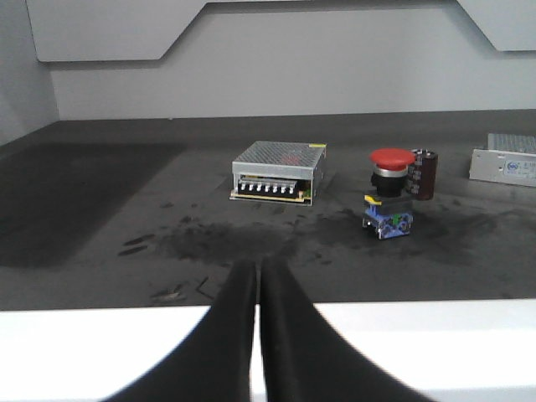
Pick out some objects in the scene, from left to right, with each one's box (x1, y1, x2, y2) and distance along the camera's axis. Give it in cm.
1. silver metal power supply: [230, 141, 327, 205], 47.4 cm
2. red emergency stop button: [369, 148, 415, 171], 36.4 cm
3. black cylindrical capacitor: [406, 149, 438, 200], 46.1 cm
4. silver metal power supply: [470, 133, 536, 187], 49.8 cm

